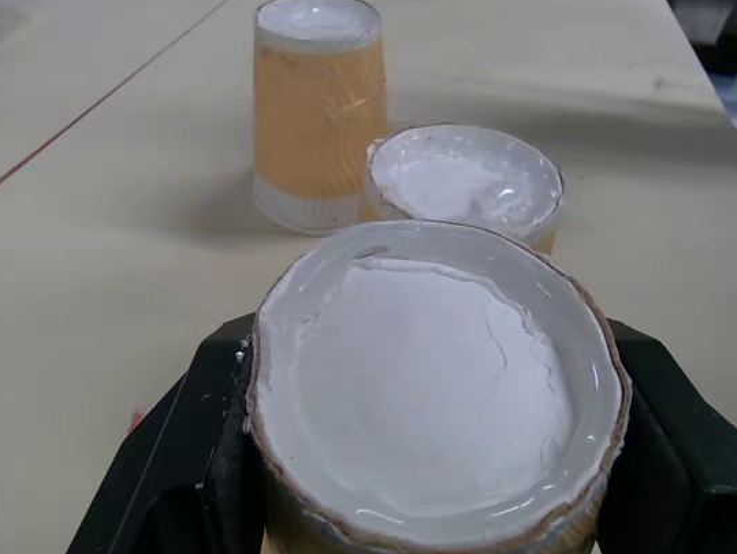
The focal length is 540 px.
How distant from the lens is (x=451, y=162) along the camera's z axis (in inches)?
6.32

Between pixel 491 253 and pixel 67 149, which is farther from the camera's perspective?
pixel 67 149

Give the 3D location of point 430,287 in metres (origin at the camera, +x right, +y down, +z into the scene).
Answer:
(0.009, 0.002, 0.082)

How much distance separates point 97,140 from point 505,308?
297 millimetres

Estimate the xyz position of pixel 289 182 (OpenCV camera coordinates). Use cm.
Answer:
(-3.5, -4.1, 23.8)

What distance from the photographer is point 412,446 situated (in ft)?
0.218

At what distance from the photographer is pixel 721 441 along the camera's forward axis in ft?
0.201

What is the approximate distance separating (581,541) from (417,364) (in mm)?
30

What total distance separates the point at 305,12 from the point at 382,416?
0.639 ft

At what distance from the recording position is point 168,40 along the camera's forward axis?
0.409 m

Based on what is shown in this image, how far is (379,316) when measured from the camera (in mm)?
79

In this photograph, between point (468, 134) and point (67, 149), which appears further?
point (67, 149)

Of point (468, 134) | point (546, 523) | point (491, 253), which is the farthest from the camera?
point (468, 134)

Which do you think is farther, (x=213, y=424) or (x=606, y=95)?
(x=606, y=95)

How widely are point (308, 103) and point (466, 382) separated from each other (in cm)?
16.8

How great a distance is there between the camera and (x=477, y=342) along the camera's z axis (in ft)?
0.250

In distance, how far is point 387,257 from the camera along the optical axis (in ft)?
0.281

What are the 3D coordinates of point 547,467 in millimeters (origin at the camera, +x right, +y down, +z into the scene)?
(21, 23, 64)

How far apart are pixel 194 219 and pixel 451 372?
0.215 meters

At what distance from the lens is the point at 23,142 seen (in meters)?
0.300

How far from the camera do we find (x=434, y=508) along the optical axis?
61 mm

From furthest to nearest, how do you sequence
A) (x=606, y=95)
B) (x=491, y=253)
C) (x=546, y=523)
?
(x=606, y=95) → (x=491, y=253) → (x=546, y=523)

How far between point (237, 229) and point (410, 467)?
0.690 ft
